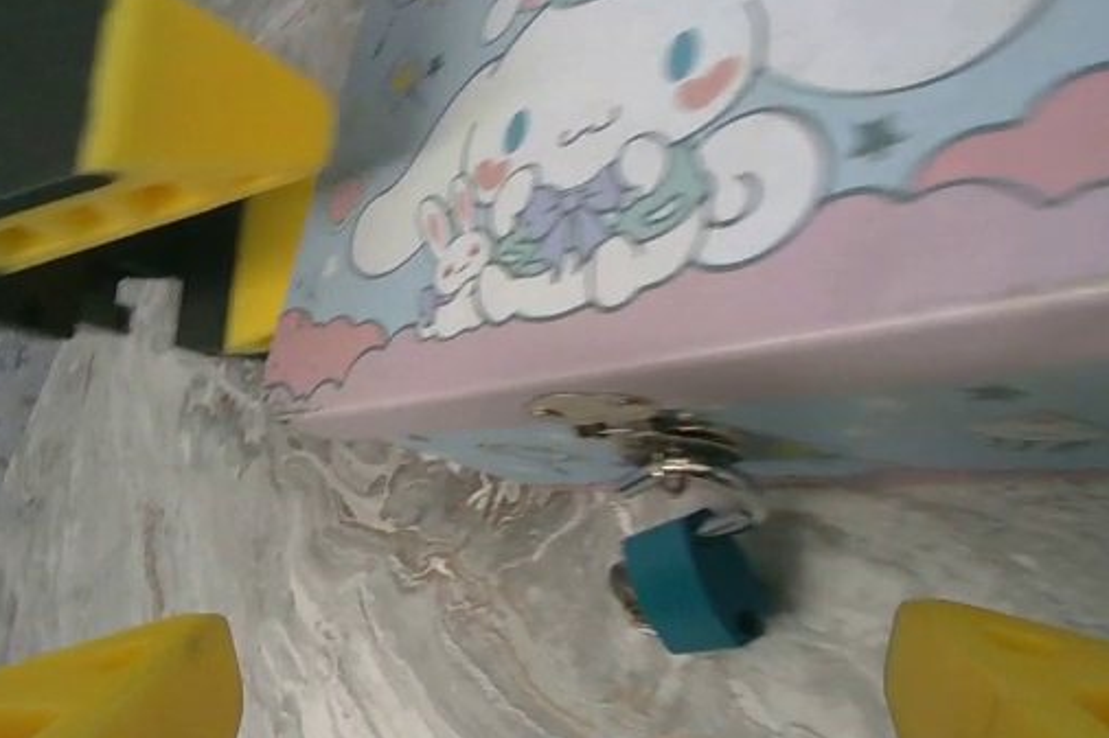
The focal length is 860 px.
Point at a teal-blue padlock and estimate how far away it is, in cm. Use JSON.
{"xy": [693, 587], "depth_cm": 15.1}
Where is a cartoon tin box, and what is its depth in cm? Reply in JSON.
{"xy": [809, 128], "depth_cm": 9.8}
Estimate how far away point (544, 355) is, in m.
0.119
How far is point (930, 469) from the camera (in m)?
0.150
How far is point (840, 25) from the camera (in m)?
0.100
